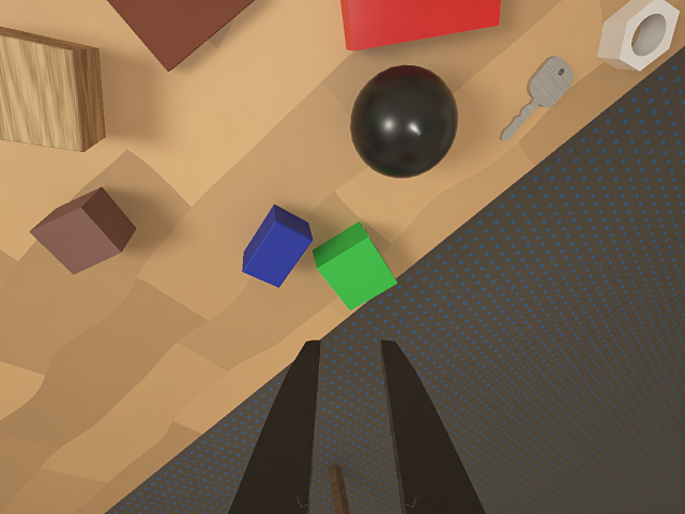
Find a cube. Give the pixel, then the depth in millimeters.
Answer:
[85, 230], 195 millimeters

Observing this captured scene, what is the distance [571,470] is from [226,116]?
268.6 cm

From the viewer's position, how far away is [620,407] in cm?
185.8

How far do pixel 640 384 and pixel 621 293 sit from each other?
0.70 metres

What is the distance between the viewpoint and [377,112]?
17.6 centimetres

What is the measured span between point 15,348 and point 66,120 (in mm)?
184

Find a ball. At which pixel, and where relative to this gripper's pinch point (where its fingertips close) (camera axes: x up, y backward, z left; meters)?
[404,121], offset (0.100, -0.015, -0.025)

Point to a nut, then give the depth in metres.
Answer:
[647, 39], 0.223 metres

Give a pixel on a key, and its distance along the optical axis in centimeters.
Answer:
[542,91], 23.0 centimeters

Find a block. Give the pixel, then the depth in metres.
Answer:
[276,246], 0.225 metres

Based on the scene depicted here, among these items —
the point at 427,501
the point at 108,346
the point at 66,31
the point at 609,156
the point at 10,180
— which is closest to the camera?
the point at 427,501

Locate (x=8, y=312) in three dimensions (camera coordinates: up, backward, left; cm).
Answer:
(-3.6, -24.2, 21.8)

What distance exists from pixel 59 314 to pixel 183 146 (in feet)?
0.48

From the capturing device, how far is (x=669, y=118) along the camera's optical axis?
1.06m

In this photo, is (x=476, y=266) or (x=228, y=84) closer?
(x=228, y=84)

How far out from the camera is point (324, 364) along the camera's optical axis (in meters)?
1.31

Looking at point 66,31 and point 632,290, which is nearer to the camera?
point 66,31

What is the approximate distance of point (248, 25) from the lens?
0.19 m

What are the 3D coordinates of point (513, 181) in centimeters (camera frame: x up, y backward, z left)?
(5.3, -26.4, -12.1)

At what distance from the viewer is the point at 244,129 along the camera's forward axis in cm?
21.3

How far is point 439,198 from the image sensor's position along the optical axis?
26.0 centimetres

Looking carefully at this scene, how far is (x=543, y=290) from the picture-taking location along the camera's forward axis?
1.33 m
